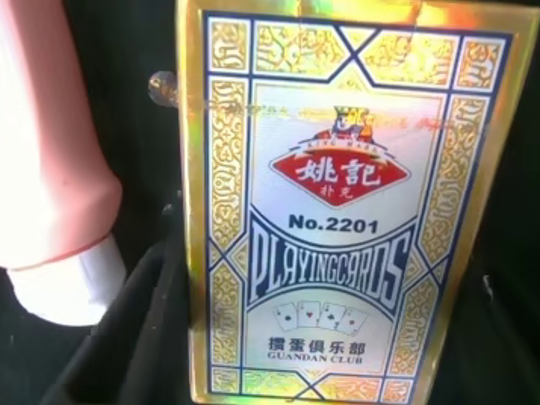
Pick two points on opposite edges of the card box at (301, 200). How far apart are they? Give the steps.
Actual size ≈ 6.0 cm
Edges: (185, 193), (481, 211)
Size in the image = √((481 - 185)² + (211 - 193)²) = 297 px
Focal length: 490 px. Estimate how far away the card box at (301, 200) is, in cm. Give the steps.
Distance = focal length × actual size / size in the image = 490 × 6.0 / 297 = 9.9 cm
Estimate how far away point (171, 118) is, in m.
0.12
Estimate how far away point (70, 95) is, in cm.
11.0
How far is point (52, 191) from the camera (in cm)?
10.9
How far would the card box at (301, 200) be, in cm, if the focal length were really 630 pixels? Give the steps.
Distance = focal length × actual size / size in the image = 630 × 6.0 / 297 = 12.7 cm
